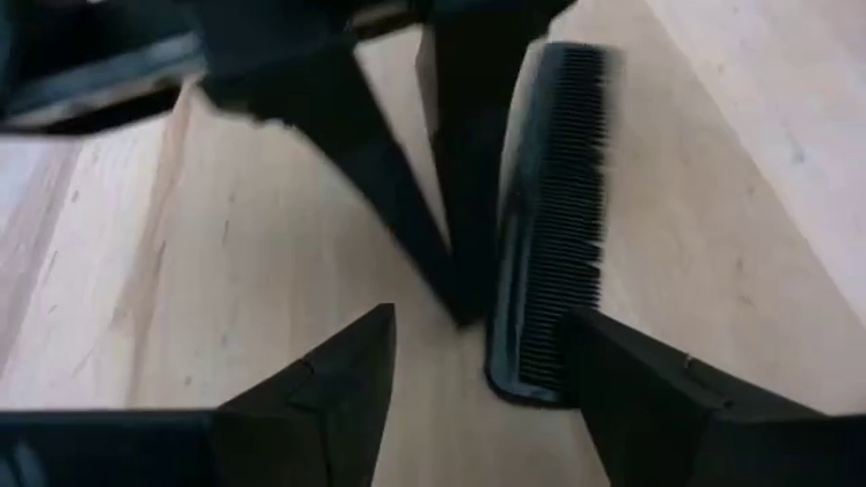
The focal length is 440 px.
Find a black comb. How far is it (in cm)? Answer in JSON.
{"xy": [554, 215], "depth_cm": 11.9}
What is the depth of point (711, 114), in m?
0.125
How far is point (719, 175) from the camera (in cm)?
11.7
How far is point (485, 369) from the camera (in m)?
0.105
